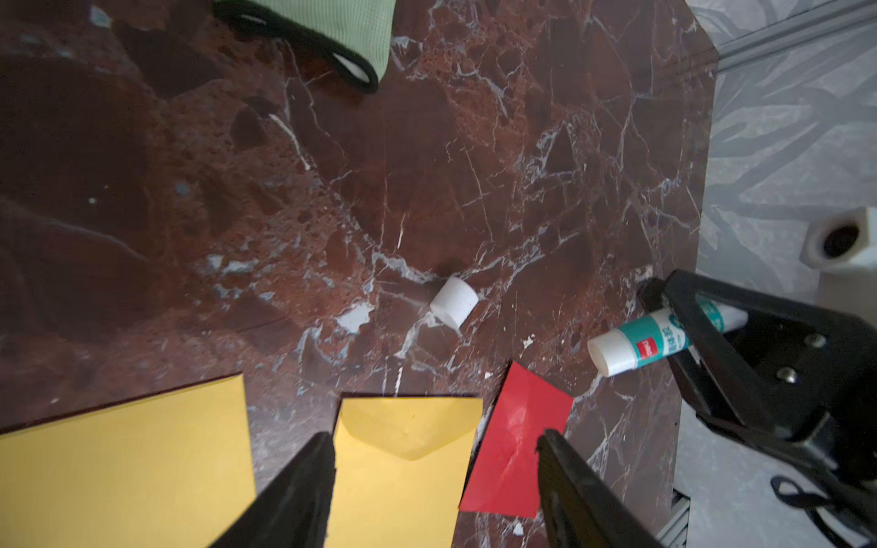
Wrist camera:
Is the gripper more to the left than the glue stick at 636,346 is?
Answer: Yes
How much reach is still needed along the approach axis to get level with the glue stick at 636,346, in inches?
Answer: 3 inches
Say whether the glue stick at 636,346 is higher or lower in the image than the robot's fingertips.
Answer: Higher
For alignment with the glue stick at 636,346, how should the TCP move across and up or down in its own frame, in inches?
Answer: Right 4 inches, down 1 inch
